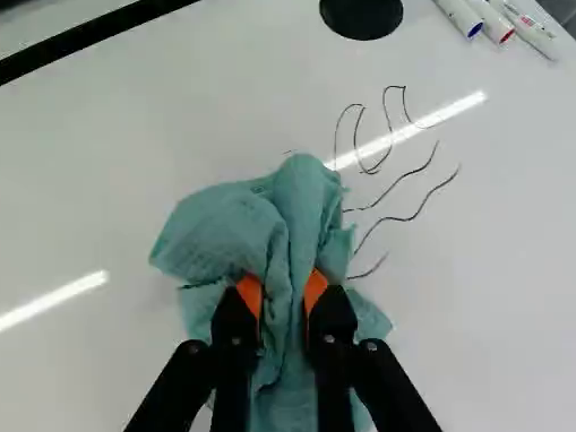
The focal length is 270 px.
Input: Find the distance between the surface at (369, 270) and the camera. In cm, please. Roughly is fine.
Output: 22 cm.
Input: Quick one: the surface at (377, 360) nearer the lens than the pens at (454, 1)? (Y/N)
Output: Y.
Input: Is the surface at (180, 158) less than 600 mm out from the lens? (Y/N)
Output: Y.
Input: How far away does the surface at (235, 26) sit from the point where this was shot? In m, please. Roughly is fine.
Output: 0.29 m.
